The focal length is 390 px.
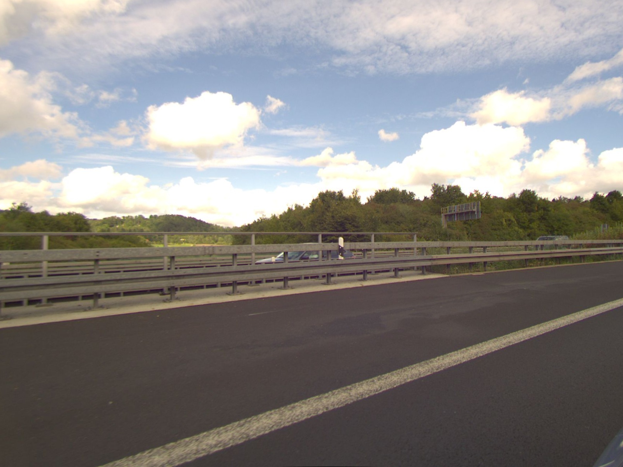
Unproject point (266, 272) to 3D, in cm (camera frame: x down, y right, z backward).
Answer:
(83, -99, -866)

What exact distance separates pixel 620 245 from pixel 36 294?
25.2 meters

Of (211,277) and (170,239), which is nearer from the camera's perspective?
(211,277)

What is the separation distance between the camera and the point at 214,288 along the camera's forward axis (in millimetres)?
9326

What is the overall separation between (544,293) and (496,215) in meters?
75.4

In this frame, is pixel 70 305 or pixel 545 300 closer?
pixel 70 305

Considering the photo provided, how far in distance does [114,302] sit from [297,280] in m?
4.47

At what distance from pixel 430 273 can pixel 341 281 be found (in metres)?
3.64

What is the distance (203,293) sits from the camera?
336 inches

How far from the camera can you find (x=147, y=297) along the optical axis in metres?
8.05

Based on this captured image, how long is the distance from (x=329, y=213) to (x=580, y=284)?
25.2 metres

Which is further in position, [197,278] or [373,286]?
[373,286]

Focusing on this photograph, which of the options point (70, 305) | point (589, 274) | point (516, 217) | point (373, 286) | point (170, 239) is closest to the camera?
point (70, 305)

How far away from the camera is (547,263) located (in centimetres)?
1687

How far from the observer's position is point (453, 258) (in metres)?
12.8

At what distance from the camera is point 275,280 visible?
10.6m

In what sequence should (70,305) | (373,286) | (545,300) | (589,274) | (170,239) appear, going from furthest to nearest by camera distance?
1. (589,274)
2. (373,286)
3. (170,239)
4. (545,300)
5. (70,305)

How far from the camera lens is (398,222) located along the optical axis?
68.0 metres

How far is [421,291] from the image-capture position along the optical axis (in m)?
9.08

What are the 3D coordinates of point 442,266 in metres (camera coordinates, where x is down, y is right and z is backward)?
(1.10, 4.56, -13.19)

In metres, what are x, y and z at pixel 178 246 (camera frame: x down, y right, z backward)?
(0.25, -2.62, -7.81)

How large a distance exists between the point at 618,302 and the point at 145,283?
30.8 feet

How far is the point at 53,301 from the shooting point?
8430mm
